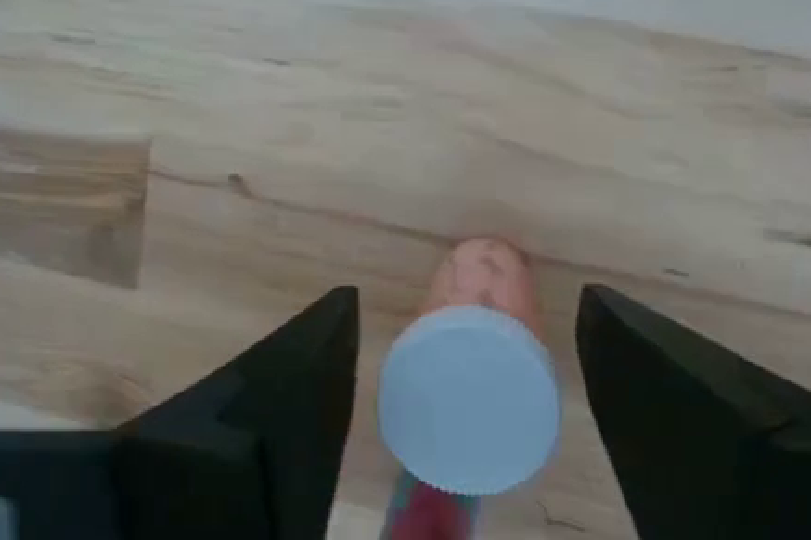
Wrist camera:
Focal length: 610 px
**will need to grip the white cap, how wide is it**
Close to 0.024 metres.

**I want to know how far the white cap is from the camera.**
Close to 0.078 metres.

